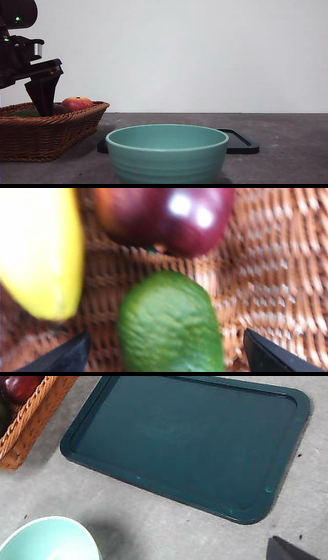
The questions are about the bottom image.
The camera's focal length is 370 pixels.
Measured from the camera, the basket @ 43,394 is 45.9 cm away.
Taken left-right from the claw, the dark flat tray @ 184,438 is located 6.4 cm to the right.
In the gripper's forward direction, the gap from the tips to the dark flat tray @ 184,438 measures 30.2 cm.
